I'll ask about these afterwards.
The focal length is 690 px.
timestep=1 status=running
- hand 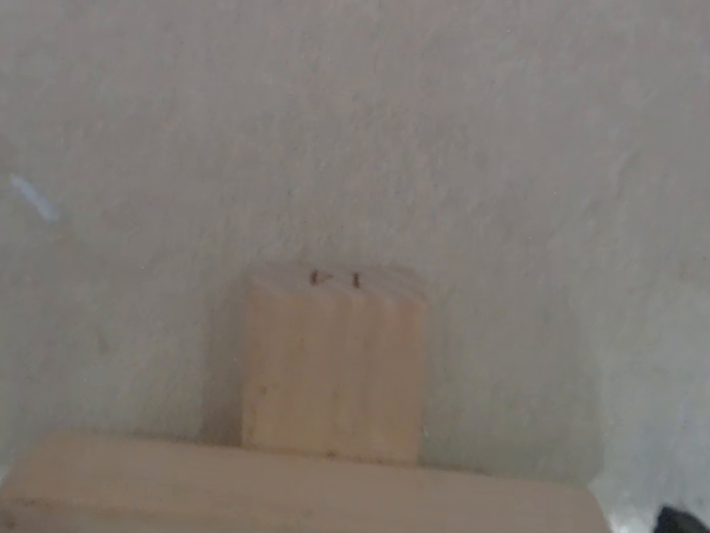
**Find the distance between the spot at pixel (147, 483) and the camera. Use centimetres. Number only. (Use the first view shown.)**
9.0

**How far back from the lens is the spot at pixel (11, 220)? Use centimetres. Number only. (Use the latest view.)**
10.6

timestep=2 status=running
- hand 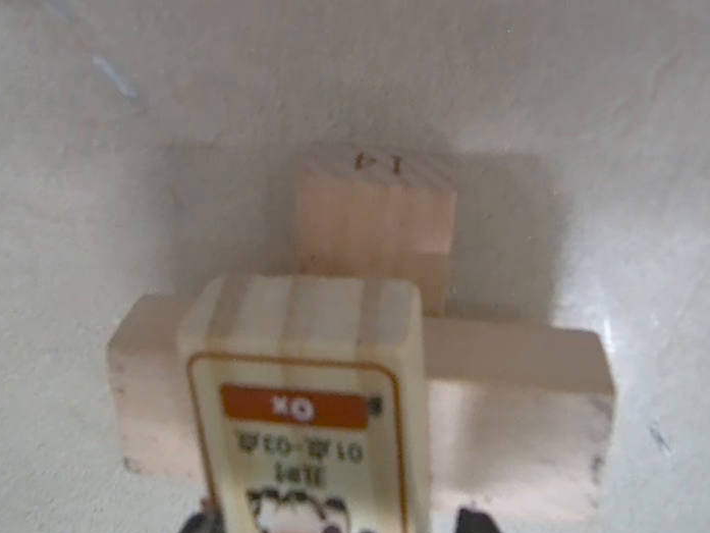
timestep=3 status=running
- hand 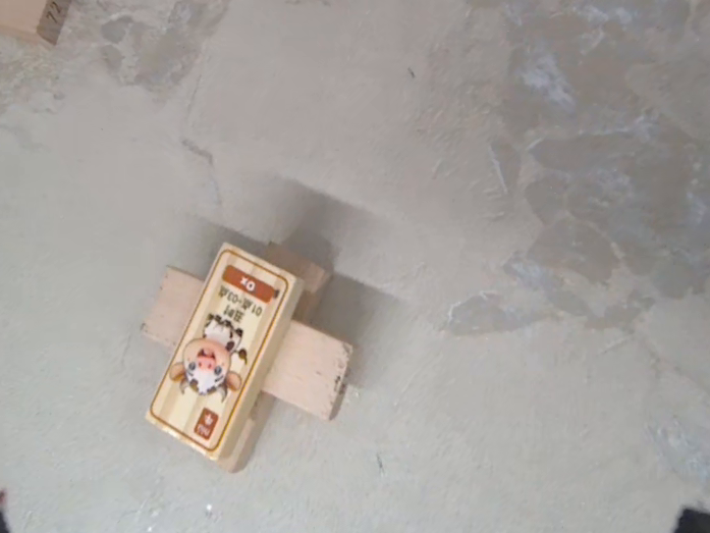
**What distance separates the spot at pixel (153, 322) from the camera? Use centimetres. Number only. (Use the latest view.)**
25.0

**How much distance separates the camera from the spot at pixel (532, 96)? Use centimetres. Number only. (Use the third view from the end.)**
10.1

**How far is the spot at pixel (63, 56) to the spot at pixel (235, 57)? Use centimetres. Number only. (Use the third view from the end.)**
2.6

